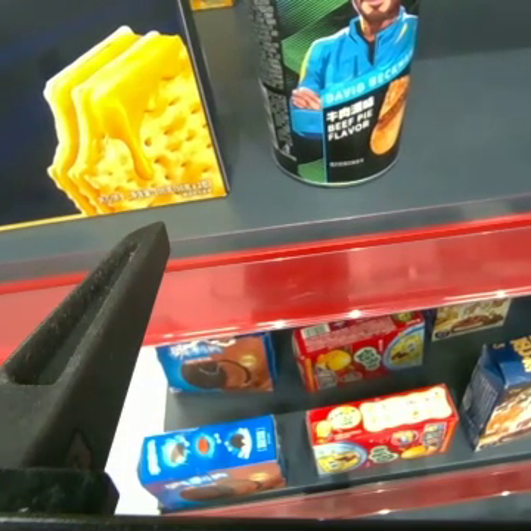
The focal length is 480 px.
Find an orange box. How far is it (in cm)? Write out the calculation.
Pixel: (381, 429)
Edge pixels: (312, 444), (458, 415)
Size in pixels = sqrt((458 - 312)^2 + (444 - 415)^2) = 149 px
True size ≈ 14.4 cm
Depth = focal length * true size / size in pixels = 480 * 14.4 / 149 = 46.4 cm
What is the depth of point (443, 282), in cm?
22.2
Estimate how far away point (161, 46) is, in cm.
17.3
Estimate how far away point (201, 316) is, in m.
0.220
